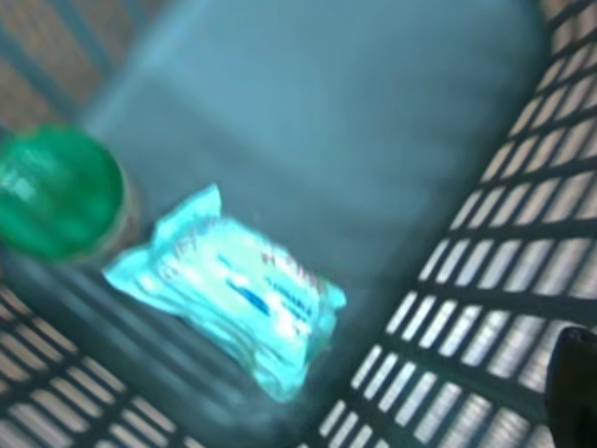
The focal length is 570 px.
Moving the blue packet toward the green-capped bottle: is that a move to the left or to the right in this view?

left

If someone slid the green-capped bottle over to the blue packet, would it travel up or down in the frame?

down

